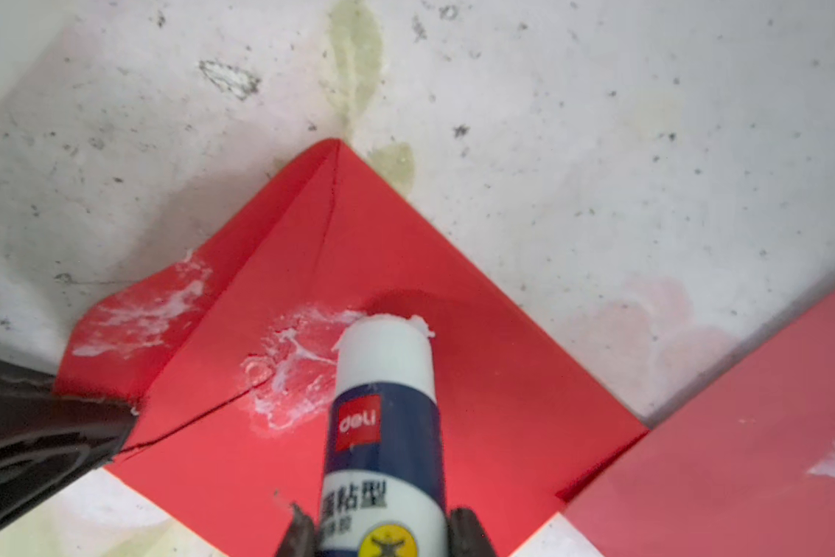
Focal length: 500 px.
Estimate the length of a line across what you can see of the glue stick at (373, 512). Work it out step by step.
True size ≈ 2.2 cm
Opposite edges: (320, 512), (444, 512)
Size in pixels = 444 - 320 = 124 px
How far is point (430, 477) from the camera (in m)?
0.09
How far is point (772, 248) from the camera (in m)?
0.12
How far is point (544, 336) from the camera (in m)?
0.13
